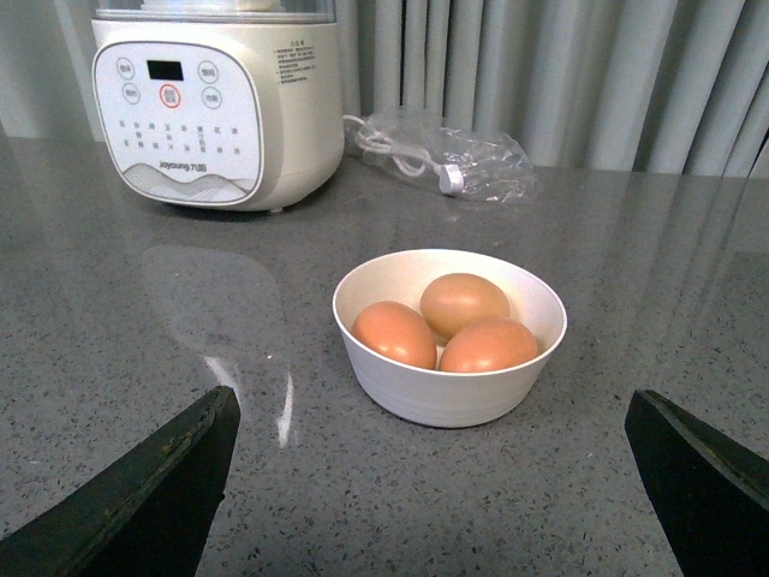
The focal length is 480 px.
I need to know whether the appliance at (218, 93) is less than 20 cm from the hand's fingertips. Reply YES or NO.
NO
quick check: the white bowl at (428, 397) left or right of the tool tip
right
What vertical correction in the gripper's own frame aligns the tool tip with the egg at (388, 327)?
6.4 cm down
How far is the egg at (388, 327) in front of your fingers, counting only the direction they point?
around 12.3 cm
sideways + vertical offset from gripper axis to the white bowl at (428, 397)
1.1 cm right; 7.9 cm down
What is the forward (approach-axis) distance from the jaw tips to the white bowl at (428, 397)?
around 8.9 cm
